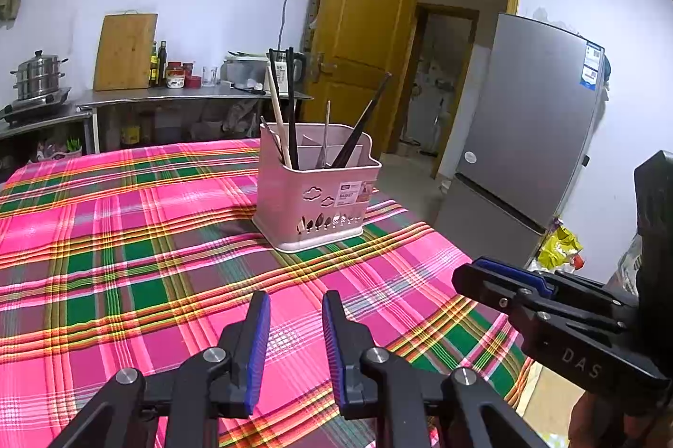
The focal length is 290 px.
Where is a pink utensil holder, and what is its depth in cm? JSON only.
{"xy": [308, 207], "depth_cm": 34.8}
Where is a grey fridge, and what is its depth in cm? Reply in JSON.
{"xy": [530, 132], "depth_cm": 80.3}
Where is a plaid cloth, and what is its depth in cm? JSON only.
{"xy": [105, 263], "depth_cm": 28.5}
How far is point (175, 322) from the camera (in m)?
0.247
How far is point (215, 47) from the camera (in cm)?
145.5
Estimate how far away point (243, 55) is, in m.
1.400
